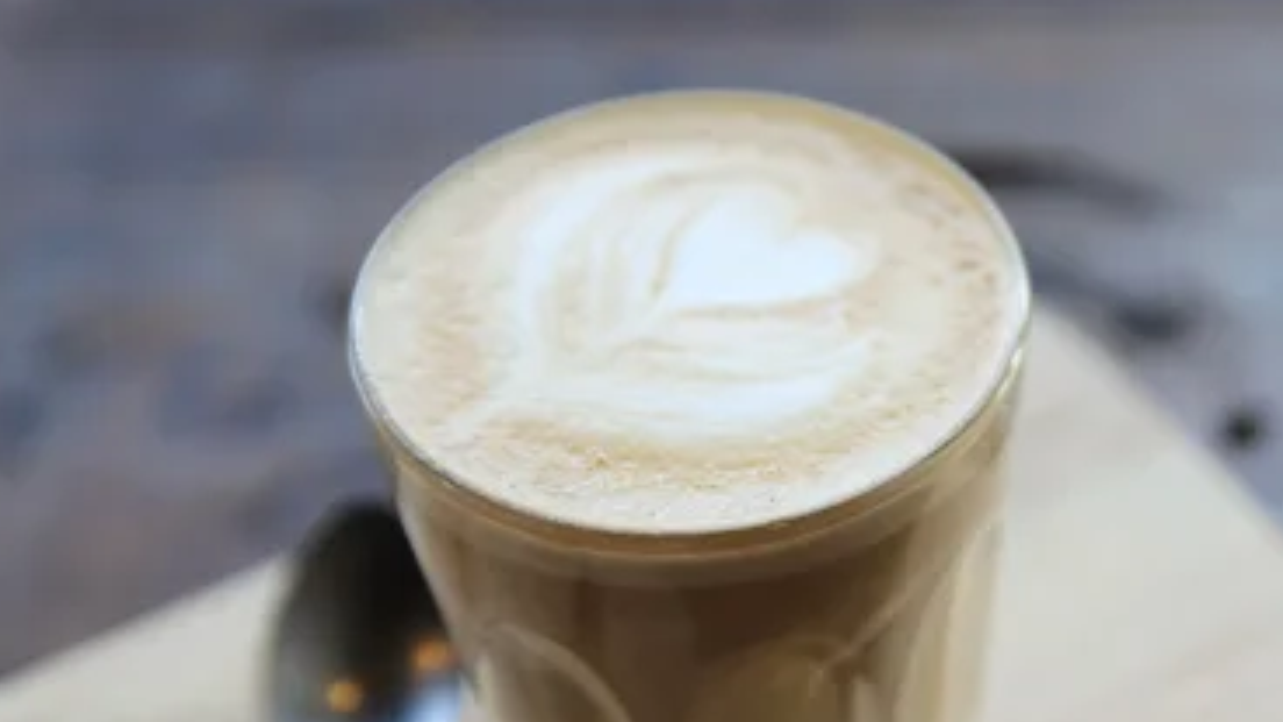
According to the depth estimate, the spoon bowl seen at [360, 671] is 0.479 m from the camera.
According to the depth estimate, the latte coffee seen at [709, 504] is 0.390 m from the camera.
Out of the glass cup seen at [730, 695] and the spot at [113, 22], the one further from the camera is the spot at [113, 22].
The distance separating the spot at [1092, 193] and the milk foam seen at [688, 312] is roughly 0.176 m.
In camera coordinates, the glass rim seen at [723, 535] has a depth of 0.386 m.
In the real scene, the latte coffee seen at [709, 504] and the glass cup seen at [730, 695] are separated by 0.032 m, point to point.
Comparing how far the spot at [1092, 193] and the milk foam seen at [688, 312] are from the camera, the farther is the spot at [1092, 193].
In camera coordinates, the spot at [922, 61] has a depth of 0.599 m.
